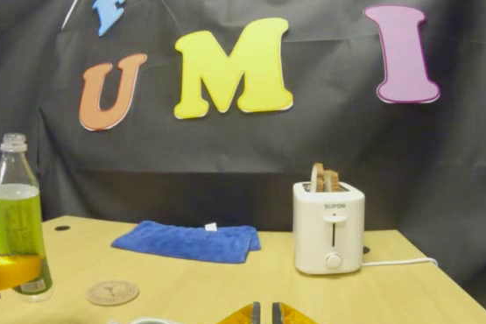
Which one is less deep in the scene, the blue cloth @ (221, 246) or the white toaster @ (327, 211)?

The white toaster is in front.

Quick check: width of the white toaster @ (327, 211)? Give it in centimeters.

12.9 centimeters, roughly.

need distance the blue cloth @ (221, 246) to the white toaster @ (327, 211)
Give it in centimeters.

28.4 centimeters or so.

